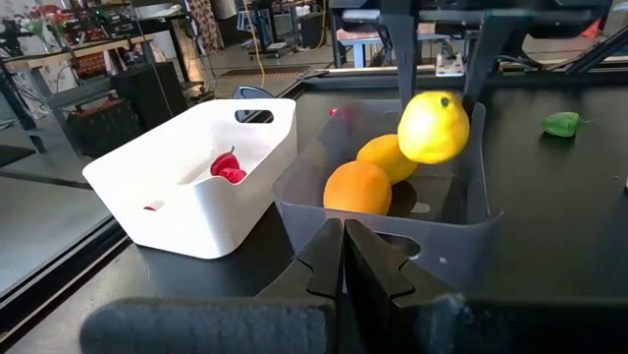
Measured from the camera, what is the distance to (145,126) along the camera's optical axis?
123.48 inches

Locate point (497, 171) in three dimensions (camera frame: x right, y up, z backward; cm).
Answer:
(19.4, 0.9, -33.9)

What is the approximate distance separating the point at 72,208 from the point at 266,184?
231.6 cm

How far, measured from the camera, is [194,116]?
1.307 ft

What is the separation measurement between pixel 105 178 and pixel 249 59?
5199 mm

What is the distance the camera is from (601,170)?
0.317 meters

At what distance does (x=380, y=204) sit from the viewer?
0.246 meters

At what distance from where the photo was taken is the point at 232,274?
0.257m

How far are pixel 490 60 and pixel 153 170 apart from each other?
334 mm

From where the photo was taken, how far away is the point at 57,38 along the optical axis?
9.626 feet

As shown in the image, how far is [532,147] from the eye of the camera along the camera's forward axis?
37.1cm

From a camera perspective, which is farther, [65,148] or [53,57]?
[65,148]

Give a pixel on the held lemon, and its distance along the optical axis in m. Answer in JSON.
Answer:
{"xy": [432, 126], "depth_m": 0.221}

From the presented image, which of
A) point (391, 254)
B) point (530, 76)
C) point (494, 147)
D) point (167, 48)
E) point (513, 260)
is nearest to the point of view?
point (391, 254)

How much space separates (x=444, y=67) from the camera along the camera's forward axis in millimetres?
641

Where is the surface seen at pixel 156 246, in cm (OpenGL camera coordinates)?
(-14.6, -6.0, -28.9)

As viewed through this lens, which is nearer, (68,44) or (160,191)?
(160,191)

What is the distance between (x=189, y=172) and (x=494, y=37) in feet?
1.131
